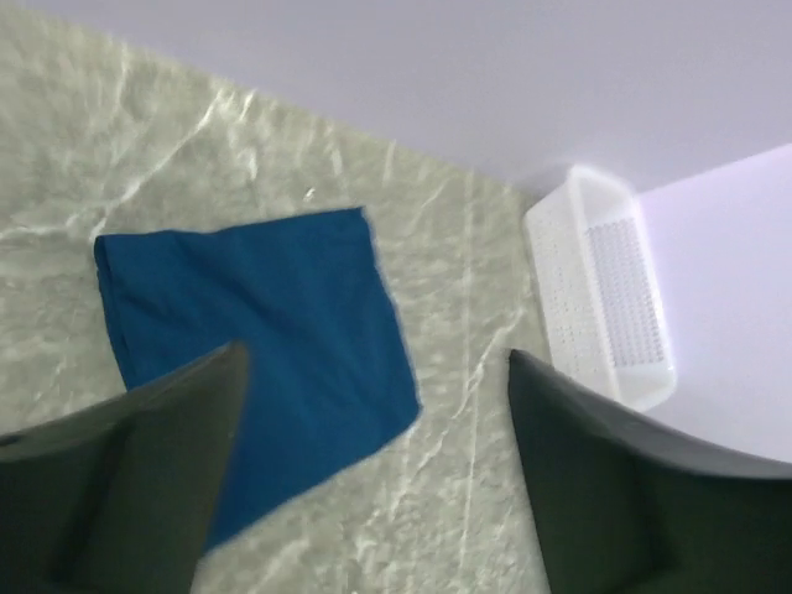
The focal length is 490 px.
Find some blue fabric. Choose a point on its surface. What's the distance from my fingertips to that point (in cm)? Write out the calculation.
Where the fingertips would meet: at (374, 357), depth: about 14.9 cm
Blue fabric: at (292, 287), depth: about 41.3 cm
Forward = object depth - fingertip depth = 41.3 - 14.9 = 26.4 cm
Right of the fingertips: about -8.0 cm
Down from the fingertips: about -2.8 cm
Distance = sqrt(forward^2 + right^2 + down^2) = sqrt(26.4^2 + (-8.0)^2 + (-2.8)^2) = 27.7 cm
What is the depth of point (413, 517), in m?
0.471
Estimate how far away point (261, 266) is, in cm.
39.7
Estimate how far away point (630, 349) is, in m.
0.821
